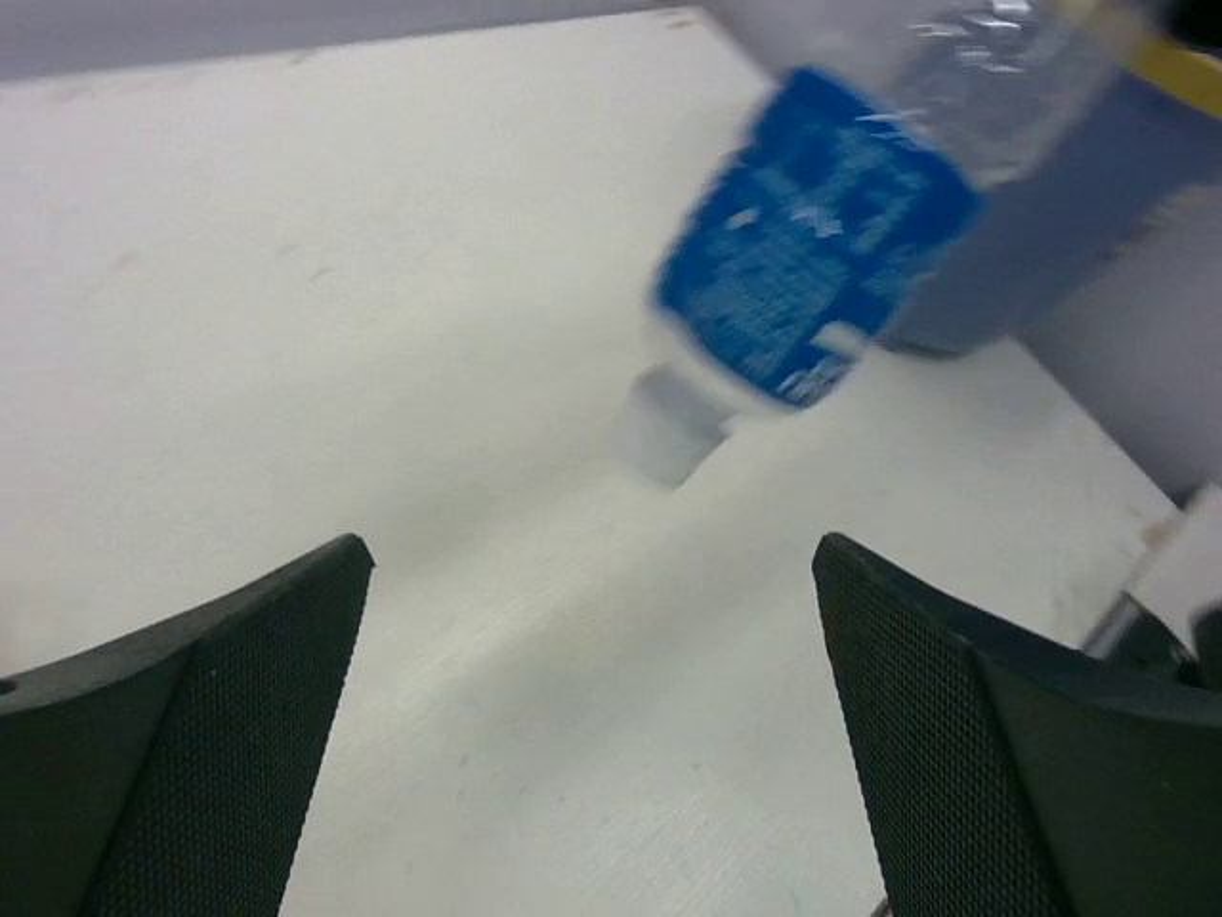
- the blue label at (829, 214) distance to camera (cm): 17.1
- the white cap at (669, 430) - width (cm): 2.8
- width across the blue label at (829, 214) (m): 0.066
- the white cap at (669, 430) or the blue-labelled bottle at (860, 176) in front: blue-labelled bottle
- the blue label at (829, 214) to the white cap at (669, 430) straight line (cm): 7.4
